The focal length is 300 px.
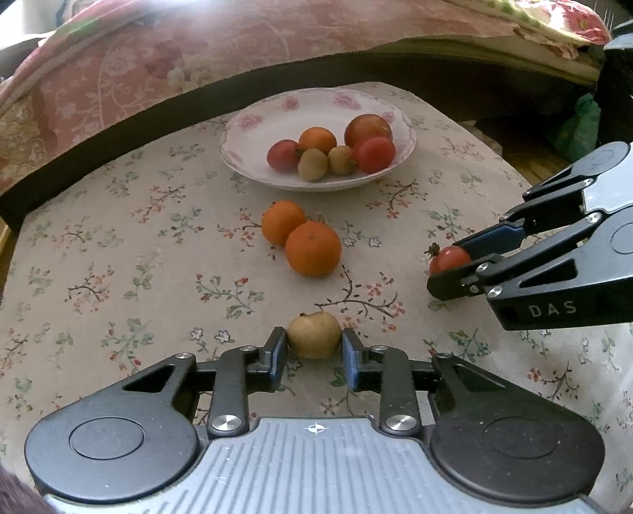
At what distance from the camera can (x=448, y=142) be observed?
286 millimetres

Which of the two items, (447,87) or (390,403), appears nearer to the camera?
(390,403)

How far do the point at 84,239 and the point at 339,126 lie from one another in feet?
0.96

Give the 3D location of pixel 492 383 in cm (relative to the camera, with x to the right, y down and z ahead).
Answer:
(5.4, 3.5, 7.4)

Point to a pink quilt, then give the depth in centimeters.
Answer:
(158, 51), 24.3 centimeters

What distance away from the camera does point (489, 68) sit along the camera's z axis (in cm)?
43.6

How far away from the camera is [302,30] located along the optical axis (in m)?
0.29

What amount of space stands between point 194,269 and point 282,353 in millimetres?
114

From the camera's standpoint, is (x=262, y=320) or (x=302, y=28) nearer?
(x=262, y=320)

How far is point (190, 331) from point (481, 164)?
1.017ft

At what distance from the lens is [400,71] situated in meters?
0.39

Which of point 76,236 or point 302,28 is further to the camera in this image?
point 302,28

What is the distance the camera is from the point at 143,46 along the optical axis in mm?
230

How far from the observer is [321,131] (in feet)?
0.79

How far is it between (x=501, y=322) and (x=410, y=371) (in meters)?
0.05

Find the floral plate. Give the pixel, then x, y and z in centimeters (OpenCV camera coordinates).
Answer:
[245,131], at (-7.3, -14.1, 27.7)

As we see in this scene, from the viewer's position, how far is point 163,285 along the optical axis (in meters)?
0.20

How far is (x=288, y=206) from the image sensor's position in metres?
0.20

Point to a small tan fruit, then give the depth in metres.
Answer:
(313,334), 0.143 metres

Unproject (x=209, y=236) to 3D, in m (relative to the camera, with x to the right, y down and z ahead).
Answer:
(-0.084, -0.025, 0.224)
